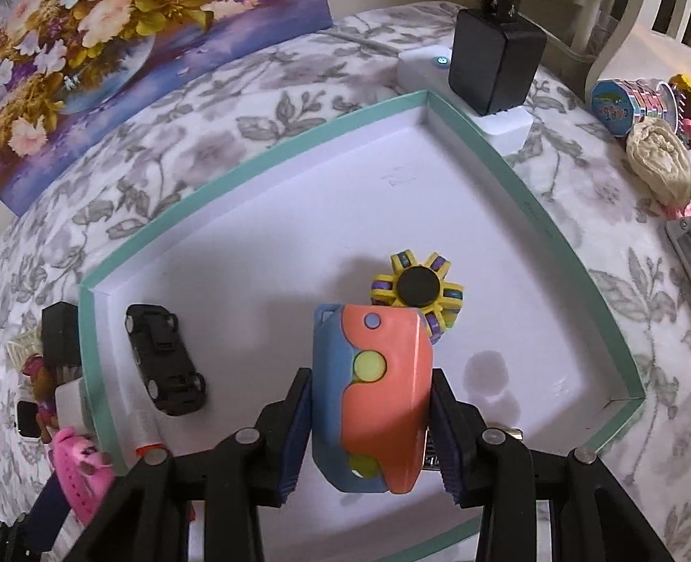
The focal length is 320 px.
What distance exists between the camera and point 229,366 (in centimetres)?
16.7

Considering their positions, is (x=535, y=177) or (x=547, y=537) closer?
(x=547, y=537)

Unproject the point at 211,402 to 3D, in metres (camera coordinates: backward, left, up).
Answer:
(-0.161, 0.078, -0.069)

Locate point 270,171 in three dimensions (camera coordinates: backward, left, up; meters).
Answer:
(-0.193, 0.049, 0.071)

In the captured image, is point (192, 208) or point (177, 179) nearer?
point (192, 208)

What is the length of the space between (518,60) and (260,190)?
180mm

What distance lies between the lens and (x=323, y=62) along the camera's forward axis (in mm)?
257

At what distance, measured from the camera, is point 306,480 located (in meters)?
0.14

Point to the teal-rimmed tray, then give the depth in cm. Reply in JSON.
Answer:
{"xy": [278, 177], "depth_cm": 20.0}

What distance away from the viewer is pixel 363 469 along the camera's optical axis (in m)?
0.09

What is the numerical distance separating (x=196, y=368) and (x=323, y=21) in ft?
1.23

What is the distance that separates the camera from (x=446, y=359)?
150 mm

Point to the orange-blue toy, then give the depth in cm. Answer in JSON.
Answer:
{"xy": [376, 394], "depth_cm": 9.6}

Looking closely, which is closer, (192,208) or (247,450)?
(247,450)

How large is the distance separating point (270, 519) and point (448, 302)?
5.82 inches

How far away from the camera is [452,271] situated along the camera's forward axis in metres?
0.17

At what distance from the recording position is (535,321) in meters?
0.15

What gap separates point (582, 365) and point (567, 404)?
0.02m

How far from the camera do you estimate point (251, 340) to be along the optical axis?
0.17 m
